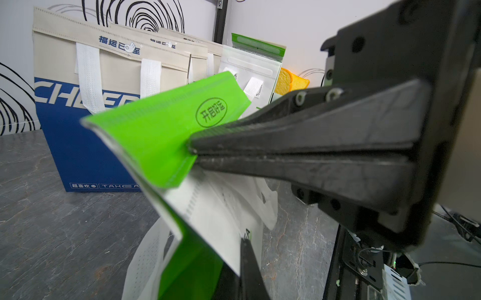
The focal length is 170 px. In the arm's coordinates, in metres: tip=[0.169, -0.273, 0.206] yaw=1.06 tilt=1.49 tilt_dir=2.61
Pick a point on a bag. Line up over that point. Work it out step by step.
Bag: pixel (117, 73)
Going straight down, the gripper lands at: (239, 246)
Gap right in the picture ≈ -0.188 m
Gap up in the picture ≈ 0.217 m
Picture right, in the arm's axes = (cos(yaw), sin(yaw)) = (cos(1.06), sin(1.06)) = (0.489, 0.872)
Picture up, in the arm's axes = (-sin(yaw), cos(yaw)) = (-0.872, 0.489)
Move = gap right · picture right + gap up · picture up = -0.188 · (0.489, 0.872) + 0.217 · (-0.872, 0.489) = (-0.281, -0.058) m
Goal = tip + move = (0.169, -0.273) + (-0.281, -0.058) = (-0.112, -0.331) m
Length of the move = √((-0.281)² + (-0.058)²) = 0.287 m
Lined up before moving (within 0.02 m)? 0.287 ≥ 0.02, so no
